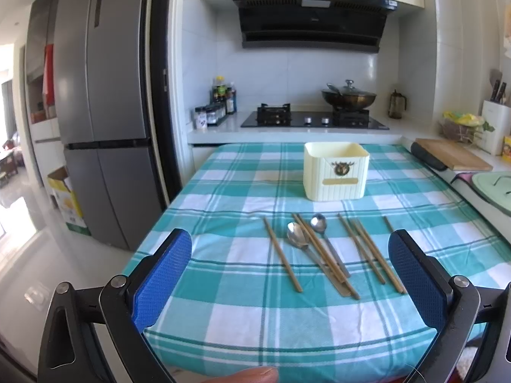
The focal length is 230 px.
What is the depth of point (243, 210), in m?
0.564
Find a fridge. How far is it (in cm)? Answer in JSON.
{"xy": [130, 177], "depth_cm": 104.3}
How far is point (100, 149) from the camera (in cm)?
98.5
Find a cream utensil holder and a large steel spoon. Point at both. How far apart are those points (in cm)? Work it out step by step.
Cream utensil holder: pixel (336, 169), depth ≈ 57.1 cm
Large steel spoon: pixel (317, 222), depth ≈ 49.7 cm
Difference in the image plane ≈ 12.7 cm
Depth difference = 57.1 - 49.7 = 7.4 cm
Straight-line distance = √(difference in the image plane² + depth difference²) = √(12.7² + 7.4²) = 14.7 cm
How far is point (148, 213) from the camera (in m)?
1.121
